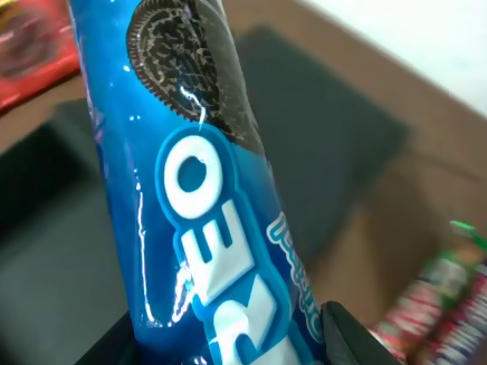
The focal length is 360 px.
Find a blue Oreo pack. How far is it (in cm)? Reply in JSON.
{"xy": [223, 305], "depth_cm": 7.4}
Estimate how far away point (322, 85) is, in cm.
36.6
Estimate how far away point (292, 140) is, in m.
0.339
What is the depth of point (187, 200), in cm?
7.8
